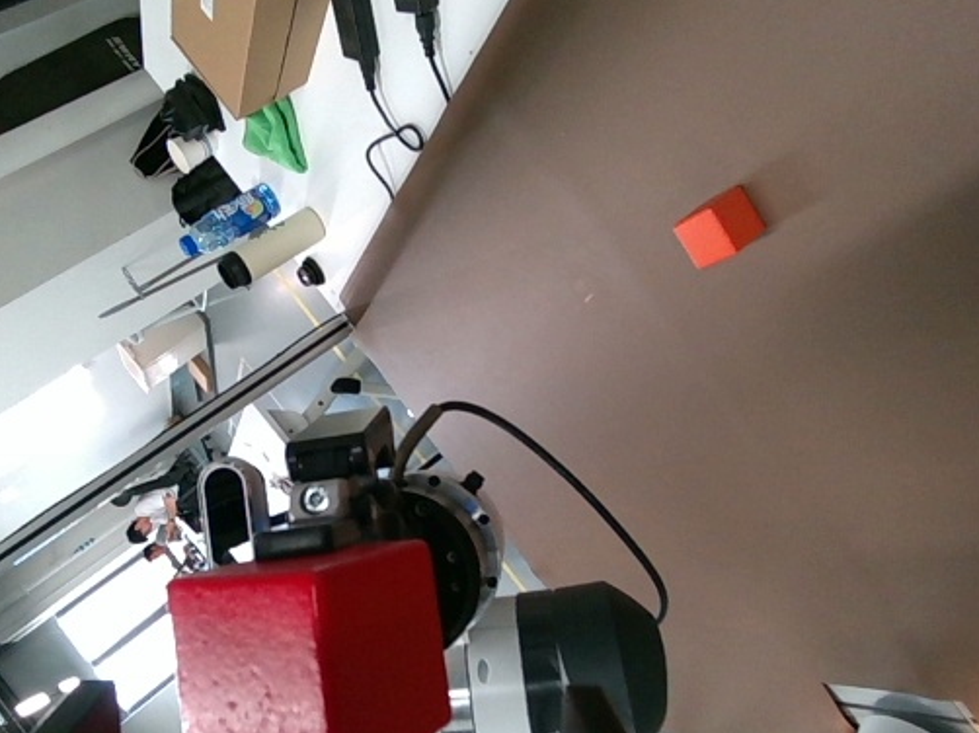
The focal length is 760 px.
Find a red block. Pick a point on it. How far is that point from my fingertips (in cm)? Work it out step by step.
Where the fingertips would meet: at (349, 701), depth ≈ 16.4 cm
Red block: at (309, 655), depth ≈ 17.2 cm
Ahead = object depth - fingertip depth = 17.2 - 16.4 = 0.8 cm
Right of the fingertips ≈ -1.0 cm
Down from the fingertips ≈ -0.8 cm
Total distance = √(ahead² + right² + down²) = √(0.8² + (-1.0)² + (-0.8)²) = 1.5 cm
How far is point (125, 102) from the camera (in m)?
2.752
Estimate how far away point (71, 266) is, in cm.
262.8
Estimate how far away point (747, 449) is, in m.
0.898
